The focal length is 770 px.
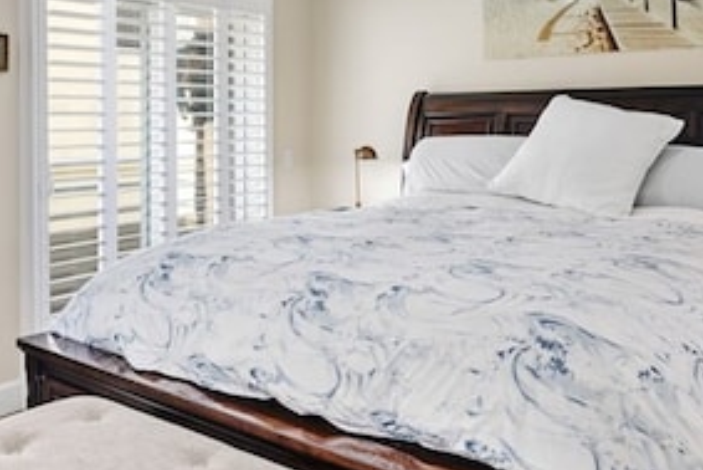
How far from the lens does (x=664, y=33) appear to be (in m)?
3.80

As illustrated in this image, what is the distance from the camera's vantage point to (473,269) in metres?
2.22

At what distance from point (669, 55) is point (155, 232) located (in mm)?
2767

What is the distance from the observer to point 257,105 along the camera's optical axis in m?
4.74

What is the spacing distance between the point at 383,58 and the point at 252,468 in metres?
3.41

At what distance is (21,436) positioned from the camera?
199 cm

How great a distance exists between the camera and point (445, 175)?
401 centimetres

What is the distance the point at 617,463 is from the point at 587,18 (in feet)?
9.52

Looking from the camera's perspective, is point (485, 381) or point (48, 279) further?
point (48, 279)

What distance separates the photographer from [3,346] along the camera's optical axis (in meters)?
3.58

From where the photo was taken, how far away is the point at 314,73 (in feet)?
16.9

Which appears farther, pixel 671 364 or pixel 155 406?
pixel 155 406

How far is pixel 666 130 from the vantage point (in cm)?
341

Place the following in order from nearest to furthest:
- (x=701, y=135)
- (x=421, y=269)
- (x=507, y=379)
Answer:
(x=507, y=379) → (x=421, y=269) → (x=701, y=135)

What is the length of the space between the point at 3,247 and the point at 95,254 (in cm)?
47

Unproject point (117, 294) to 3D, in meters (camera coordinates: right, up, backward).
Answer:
(-0.79, -0.19, -2.58)

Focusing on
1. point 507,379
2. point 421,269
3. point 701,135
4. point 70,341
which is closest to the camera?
point 507,379

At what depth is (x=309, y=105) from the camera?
5.18 metres

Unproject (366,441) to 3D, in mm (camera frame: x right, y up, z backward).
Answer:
(28, -484, -1943)

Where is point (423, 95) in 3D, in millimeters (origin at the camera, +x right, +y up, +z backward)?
(417, 830, -4530)

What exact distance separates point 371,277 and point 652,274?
76 centimetres

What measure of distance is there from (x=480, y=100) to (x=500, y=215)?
1274 mm

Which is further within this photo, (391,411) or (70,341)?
(70,341)
